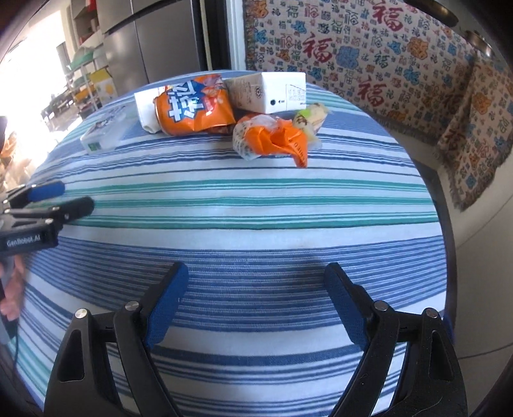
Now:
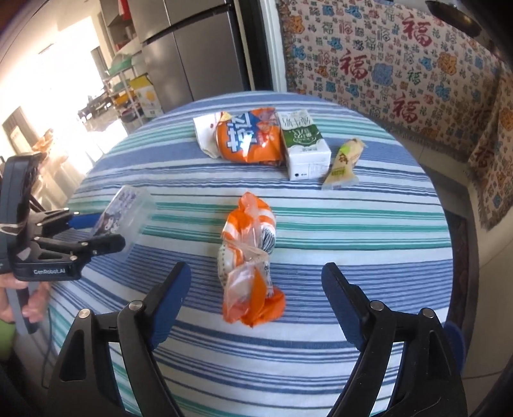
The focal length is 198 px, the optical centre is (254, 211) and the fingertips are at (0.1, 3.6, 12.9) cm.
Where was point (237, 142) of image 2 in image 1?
[181, 110]
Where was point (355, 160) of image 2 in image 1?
[317, 126]
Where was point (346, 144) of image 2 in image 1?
[306, 108]
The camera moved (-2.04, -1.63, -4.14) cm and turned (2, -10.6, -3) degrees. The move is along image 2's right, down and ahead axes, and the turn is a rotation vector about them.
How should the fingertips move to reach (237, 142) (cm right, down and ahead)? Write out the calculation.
Same point in image 1: (181, 110)
Lens distortion: too large to triangulate
Depth ≈ 22.2 cm
Right of the camera ≈ -2.0 cm
Down from the camera ≈ -8.0 cm
From the fingertips = (right, down, depth) − fingertips = (-2.0, -8.0, 22.2) − (0.1, 3.6, 12.9) = (-2.1, -11.6, 9.3) cm
Between the fingers? no
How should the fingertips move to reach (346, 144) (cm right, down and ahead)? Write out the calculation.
Same point in image 1: (306, 108)
Lens distortion: too large to triangulate
Depth ≈ 21.3 cm
Right of the camera ≈ 11.2 cm
Down from the camera ≈ -8.1 cm
From the fingertips = (right, down, depth) − fingertips = (11.2, -8.1, 21.3) − (0.1, 3.6, 12.9) = (11.1, -11.7, 8.4) cm
Between the fingers? no
